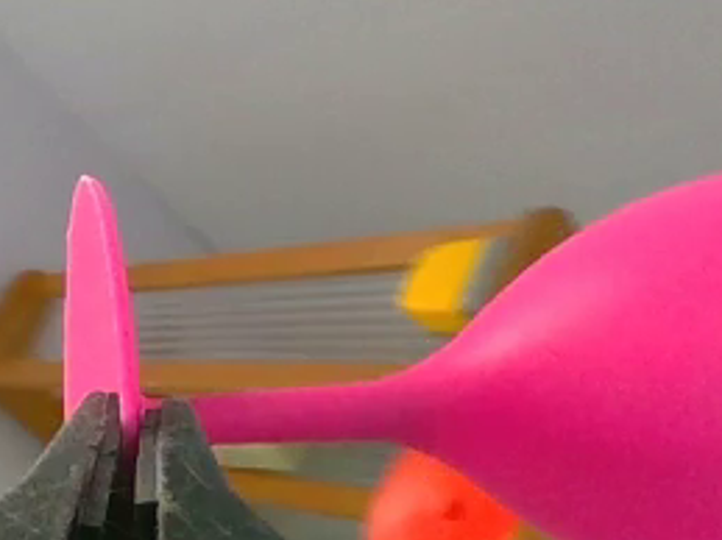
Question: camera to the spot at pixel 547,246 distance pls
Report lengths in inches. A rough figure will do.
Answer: 21

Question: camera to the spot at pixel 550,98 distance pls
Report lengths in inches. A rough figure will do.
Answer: 31

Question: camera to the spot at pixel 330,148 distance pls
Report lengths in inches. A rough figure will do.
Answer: 35

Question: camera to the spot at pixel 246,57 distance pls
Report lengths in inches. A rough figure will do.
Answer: 33

